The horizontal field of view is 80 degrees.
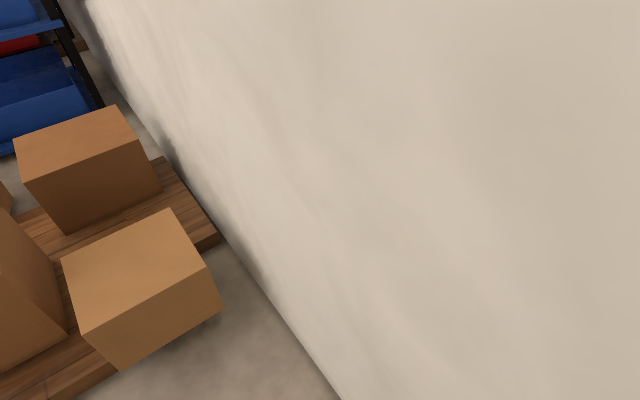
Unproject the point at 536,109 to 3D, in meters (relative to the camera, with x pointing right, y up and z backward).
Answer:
(0.145, 0.061, -0.254)

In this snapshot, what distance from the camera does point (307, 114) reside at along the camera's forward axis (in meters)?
0.526

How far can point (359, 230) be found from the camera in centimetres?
55.7

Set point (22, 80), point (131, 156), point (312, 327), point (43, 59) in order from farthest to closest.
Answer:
1. point (43, 59)
2. point (22, 80)
3. point (131, 156)
4. point (312, 327)

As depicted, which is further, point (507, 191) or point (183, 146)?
point (183, 146)

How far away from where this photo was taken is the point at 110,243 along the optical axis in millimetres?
1294

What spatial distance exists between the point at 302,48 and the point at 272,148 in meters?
0.265

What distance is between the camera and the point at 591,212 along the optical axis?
0.255 meters

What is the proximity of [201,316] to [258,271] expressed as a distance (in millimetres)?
248

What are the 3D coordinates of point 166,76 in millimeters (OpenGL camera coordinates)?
(-481, 387, -1188)

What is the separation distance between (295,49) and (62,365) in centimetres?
136.5

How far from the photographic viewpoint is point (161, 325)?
1.231 metres

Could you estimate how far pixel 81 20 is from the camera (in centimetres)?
274.2

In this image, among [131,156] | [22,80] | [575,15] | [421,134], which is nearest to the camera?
[575,15]

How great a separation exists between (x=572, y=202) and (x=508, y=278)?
0.362ft

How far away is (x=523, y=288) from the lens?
1.109ft

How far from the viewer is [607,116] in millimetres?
221

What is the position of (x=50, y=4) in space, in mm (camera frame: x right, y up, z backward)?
(-1409, 1022, -1983)

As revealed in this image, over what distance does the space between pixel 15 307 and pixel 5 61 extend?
2.354 m

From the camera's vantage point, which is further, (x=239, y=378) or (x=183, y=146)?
(x=183, y=146)

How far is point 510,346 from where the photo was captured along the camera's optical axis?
0.390 meters

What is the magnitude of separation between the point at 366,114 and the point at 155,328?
1.117 metres

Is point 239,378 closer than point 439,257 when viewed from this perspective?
No
